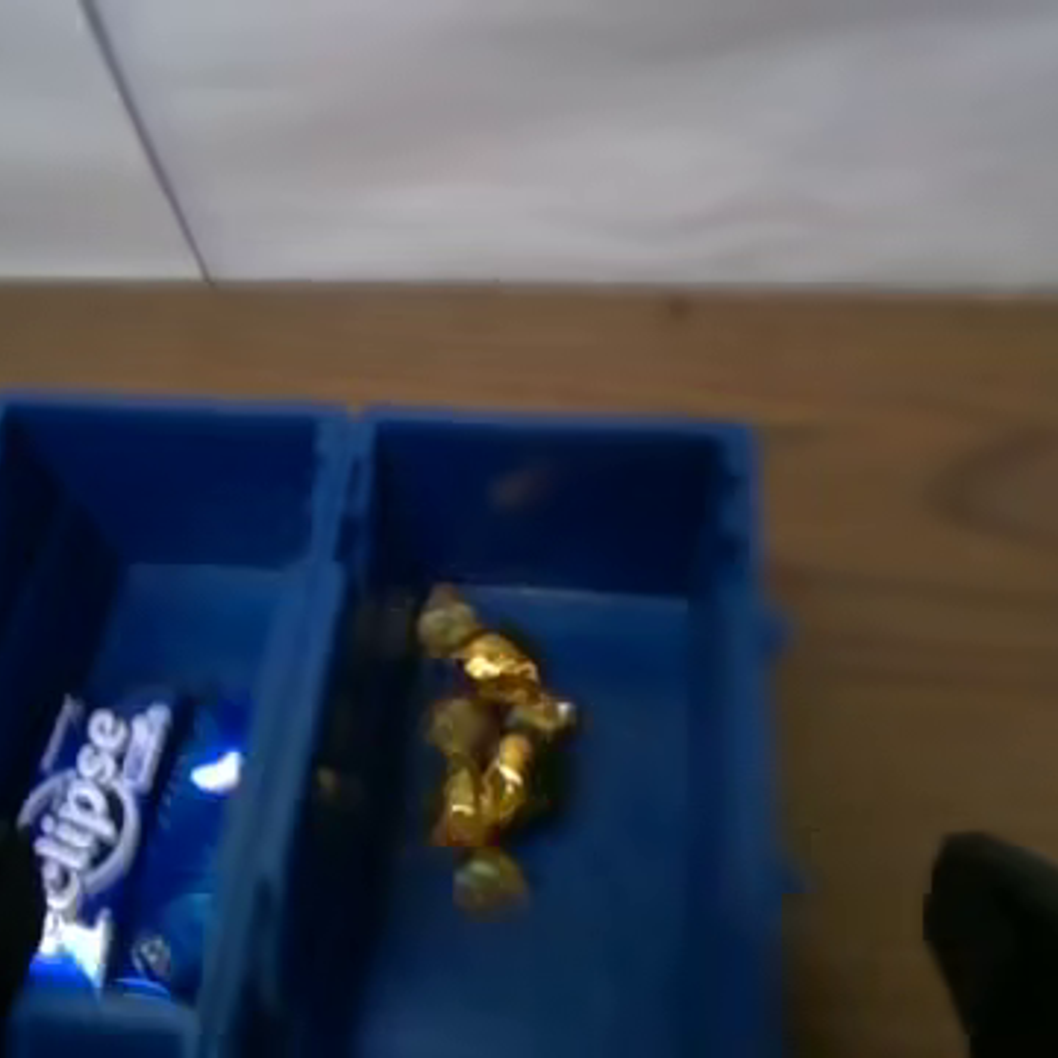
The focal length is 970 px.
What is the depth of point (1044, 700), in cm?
27.1
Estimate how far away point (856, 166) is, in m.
0.30
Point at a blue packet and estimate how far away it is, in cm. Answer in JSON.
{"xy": [104, 753], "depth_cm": 25.4}
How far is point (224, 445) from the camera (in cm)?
25.3
